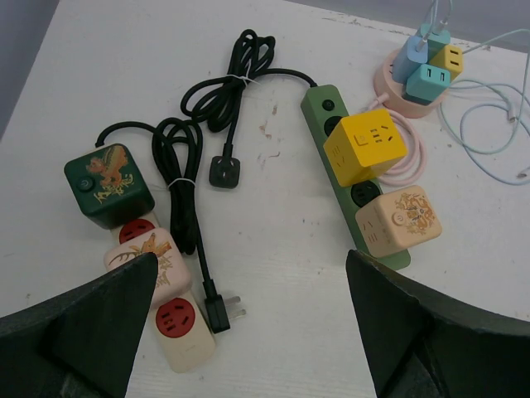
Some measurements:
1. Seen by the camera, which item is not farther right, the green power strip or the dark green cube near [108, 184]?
The dark green cube
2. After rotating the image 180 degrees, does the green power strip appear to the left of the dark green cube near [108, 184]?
Yes
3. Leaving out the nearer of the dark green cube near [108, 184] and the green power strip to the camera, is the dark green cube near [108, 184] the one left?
No
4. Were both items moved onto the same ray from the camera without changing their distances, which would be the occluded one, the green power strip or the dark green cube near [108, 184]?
The green power strip
